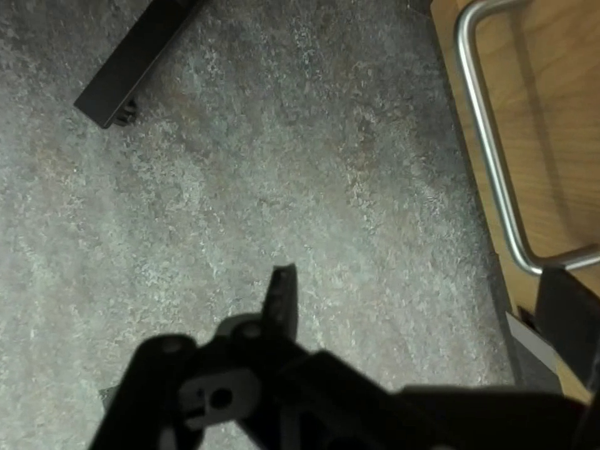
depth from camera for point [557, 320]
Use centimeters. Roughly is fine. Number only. 14
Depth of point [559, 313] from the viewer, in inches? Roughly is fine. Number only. 6
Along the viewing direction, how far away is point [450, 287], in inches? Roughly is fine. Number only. 37
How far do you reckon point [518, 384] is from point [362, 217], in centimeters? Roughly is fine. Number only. 49
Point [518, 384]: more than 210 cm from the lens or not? no
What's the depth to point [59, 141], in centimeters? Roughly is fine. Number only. 96
